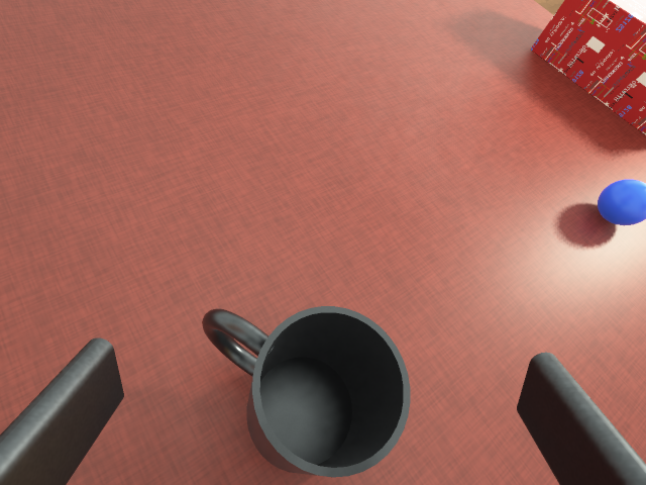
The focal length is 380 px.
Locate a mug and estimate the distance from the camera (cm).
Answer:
[318,388], 23.2 cm

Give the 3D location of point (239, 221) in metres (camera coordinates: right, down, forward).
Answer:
(-0.063, -0.016, 0.285)

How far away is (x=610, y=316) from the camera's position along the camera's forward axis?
30.9 centimetres

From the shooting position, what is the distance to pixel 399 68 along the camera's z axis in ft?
1.400

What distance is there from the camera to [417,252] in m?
0.304

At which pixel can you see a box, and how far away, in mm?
(602,53), 451 mm

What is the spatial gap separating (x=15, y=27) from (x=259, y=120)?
0.235 m

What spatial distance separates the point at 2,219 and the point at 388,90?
1.154ft

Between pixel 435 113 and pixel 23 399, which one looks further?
pixel 435 113

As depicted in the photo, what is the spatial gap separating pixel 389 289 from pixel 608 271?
0.688 feet

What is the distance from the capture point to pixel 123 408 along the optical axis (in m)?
0.210

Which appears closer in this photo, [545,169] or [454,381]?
[454,381]

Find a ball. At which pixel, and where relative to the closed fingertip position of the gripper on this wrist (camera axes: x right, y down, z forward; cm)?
(623, 202), offset (26.8, -6.7, 24.7)

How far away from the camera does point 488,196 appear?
0.351 meters

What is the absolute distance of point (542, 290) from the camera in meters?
0.309

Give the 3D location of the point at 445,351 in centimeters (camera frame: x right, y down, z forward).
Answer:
(8.6, 7.6, 26.6)

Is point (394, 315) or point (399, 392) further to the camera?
point (394, 315)

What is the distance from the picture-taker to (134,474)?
197mm

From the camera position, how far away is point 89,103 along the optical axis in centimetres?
31.4

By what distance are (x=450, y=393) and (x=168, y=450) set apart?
17.5 cm
